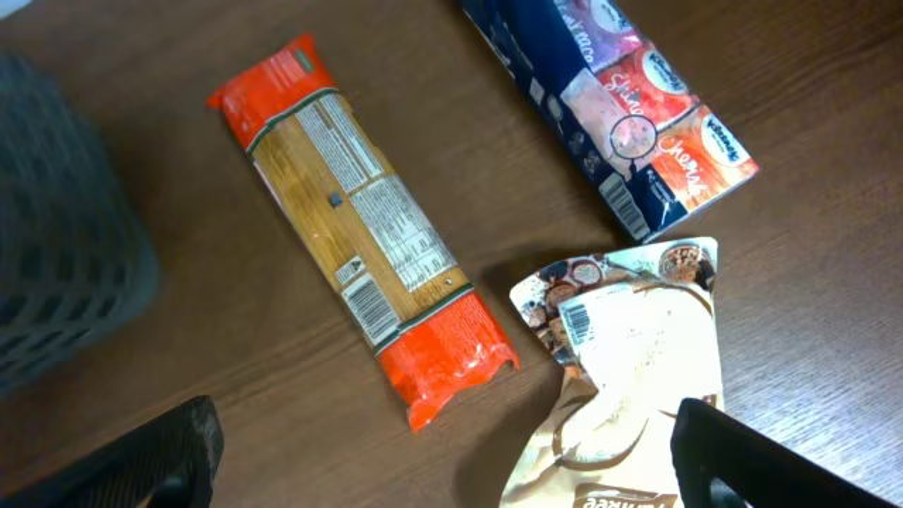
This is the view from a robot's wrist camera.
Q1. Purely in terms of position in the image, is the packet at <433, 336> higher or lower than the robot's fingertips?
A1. higher

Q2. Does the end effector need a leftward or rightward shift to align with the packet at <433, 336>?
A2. left

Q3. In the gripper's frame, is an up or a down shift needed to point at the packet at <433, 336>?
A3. down

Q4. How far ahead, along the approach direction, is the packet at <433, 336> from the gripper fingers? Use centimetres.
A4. 18

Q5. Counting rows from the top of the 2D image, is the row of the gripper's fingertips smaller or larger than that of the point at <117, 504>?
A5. smaller

